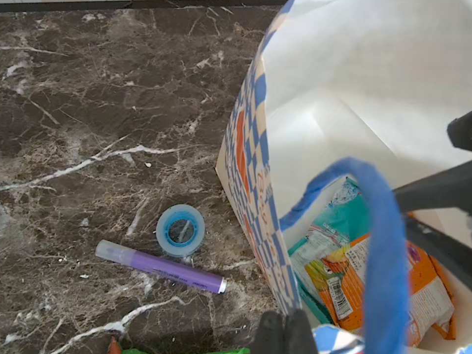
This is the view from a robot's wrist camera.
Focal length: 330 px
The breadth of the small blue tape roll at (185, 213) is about 4.9 cm.
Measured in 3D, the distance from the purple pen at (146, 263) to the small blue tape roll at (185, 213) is 5.8 cm.
